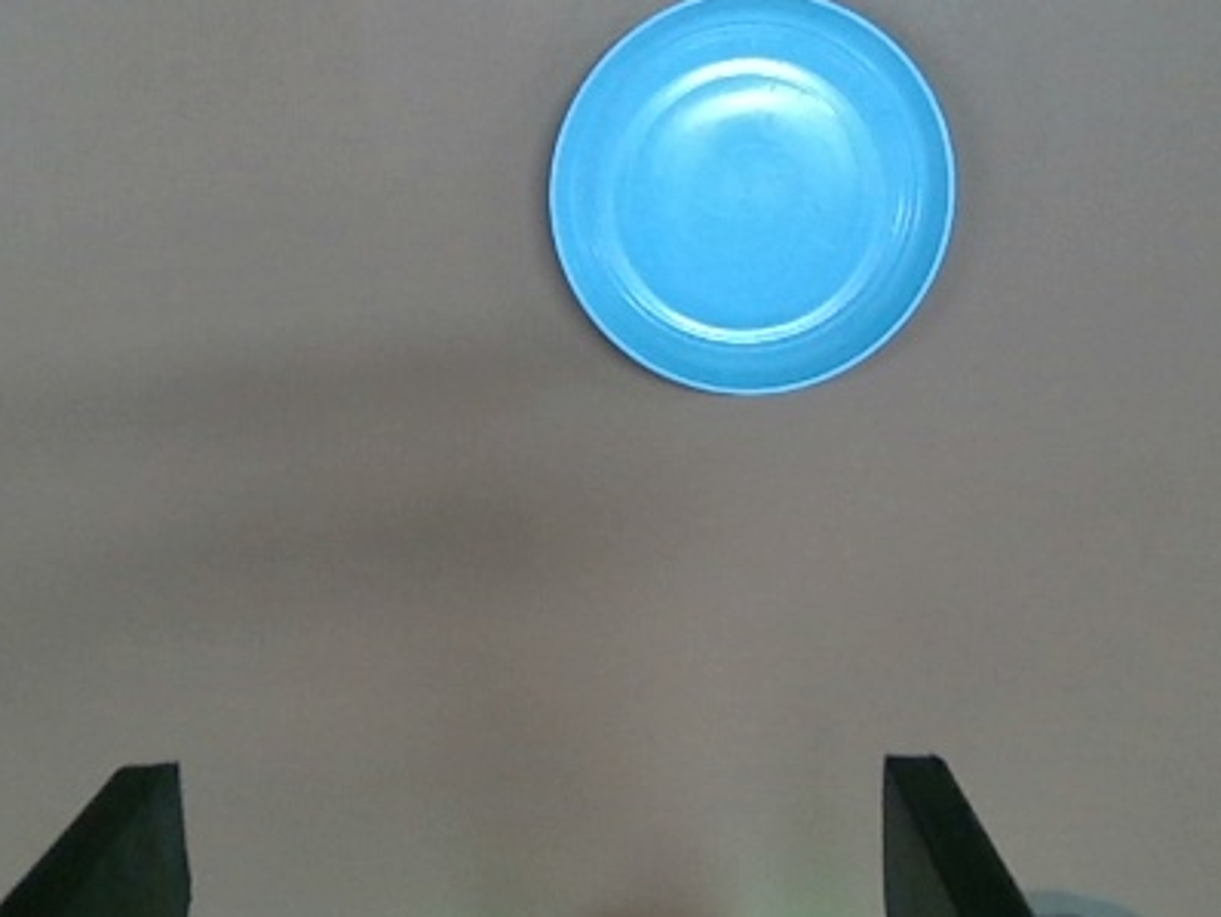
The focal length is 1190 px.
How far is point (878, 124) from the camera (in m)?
0.58
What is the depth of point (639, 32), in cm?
56.8
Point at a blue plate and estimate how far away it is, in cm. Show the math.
Location: (750, 173)
Edge pixels: (550, 191), (952, 191)
Span in pixels = 952 − 550 = 402 px
True span ≈ 19.6 cm
Depth = focal length × true span / span in pixels = 1190 × 19.6 / 402 = 58.0 cm
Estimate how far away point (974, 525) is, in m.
0.64
